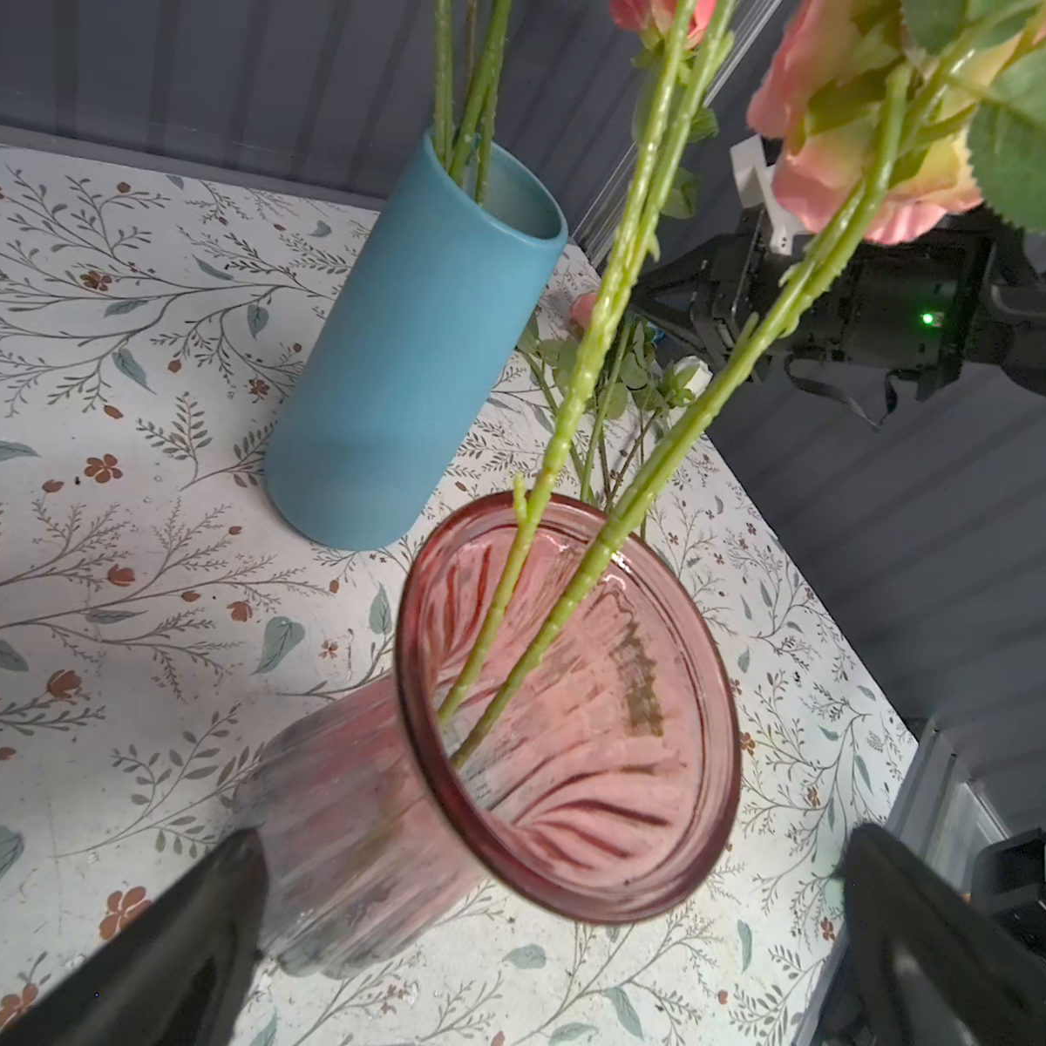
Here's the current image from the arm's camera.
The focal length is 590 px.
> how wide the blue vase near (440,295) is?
81 mm
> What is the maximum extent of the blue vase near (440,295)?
221 mm
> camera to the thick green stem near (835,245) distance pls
140 mm
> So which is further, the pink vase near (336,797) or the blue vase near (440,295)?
The blue vase
